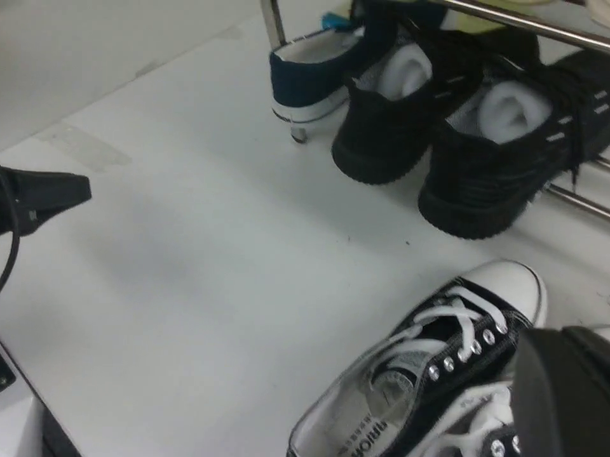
Pixel (265, 106) sits 82.6 cm from the camera.
Pixel (305, 32) has a depth from the camera of 98.5 cm.
From where the picture was taken, pixel (304, 47) is about 63.1 cm away.
